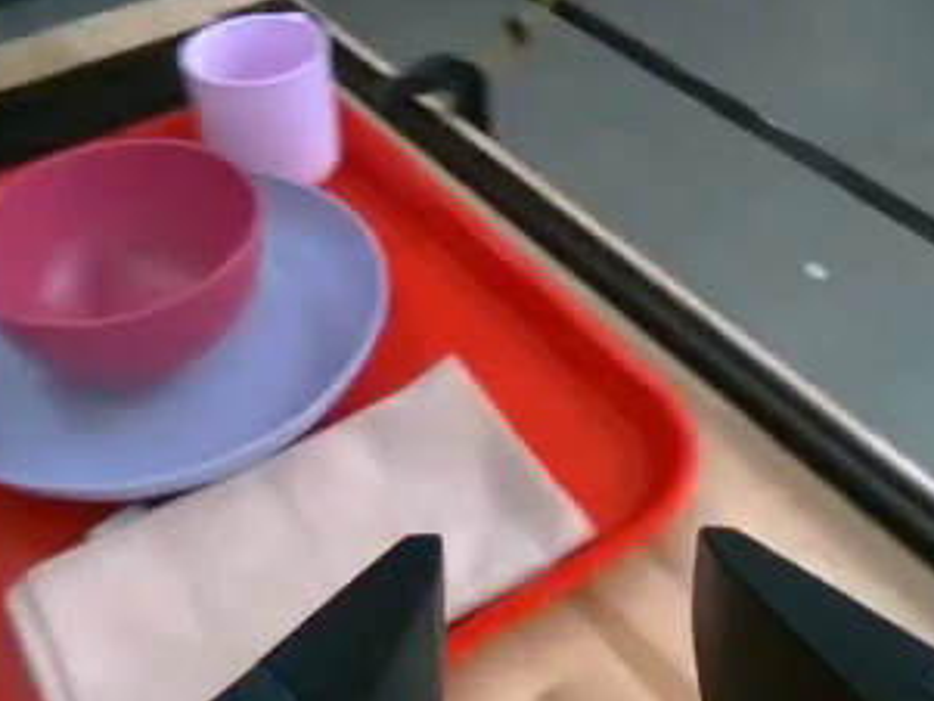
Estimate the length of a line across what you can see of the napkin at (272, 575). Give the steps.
Physical size ≈ 22.8 cm
Edge pixels: (41, 689), (525, 451)
Size in the image = √((525 - 41)² + (689 - 451)²) = 539 px
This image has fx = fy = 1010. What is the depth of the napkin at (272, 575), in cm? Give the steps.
Depth = focal length · physical size / size in the image = 1010 · 22.8 / 539 = 42.7 cm
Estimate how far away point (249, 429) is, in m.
0.496
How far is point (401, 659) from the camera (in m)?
0.075
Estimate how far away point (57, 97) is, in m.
0.729
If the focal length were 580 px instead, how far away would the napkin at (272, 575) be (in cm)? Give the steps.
Depth = focal length · physical size / size in the image = 580 · 22.8 / 539 = 24.5 cm
